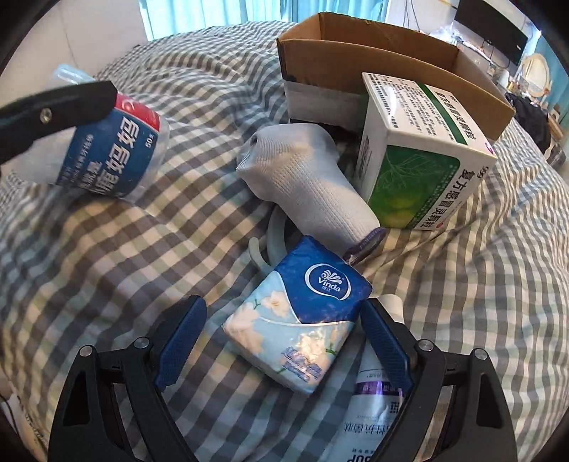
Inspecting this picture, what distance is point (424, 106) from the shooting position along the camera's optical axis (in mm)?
92

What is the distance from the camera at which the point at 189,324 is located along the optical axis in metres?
0.087

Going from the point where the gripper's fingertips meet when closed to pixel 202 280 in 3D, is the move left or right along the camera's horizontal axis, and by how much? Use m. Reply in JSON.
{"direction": "left", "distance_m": 0.053}

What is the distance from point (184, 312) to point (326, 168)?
11.1 centimetres

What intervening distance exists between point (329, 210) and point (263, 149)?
0.057 meters

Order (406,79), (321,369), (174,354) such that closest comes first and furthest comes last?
(174,354) < (321,369) < (406,79)

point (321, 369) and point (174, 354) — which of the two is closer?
point (174, 354)

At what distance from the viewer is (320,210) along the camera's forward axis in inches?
4.68

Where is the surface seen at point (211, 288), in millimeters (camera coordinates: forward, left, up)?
(133, 46, -32)

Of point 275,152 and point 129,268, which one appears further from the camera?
point 275,152

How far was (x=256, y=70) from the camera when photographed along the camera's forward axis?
26.4cm

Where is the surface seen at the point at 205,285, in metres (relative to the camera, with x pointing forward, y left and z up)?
(0.131, 0.049, -0.029)

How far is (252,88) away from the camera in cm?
25.9

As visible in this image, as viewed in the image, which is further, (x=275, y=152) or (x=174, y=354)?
(x=275, y=152)

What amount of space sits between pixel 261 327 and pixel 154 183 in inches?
4.83

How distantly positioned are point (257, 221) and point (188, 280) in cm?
6.8

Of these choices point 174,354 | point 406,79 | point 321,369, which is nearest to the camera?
point 174,354

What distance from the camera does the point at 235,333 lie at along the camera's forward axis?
0.099 metres

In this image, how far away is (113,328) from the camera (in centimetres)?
8.4

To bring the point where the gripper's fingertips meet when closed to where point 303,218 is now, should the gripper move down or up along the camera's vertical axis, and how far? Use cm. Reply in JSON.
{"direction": "up", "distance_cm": 4.9}

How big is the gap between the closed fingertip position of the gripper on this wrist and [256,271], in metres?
0.032

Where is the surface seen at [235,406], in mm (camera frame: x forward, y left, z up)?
(92, 26, -91)

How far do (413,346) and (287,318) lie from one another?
0.060 metres

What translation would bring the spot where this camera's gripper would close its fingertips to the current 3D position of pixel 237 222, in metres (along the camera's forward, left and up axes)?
(0.030, 0.035, 0.049)

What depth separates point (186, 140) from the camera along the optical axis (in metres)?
0.159

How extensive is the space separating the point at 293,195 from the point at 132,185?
0.100 m

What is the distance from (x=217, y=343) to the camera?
0.372ft
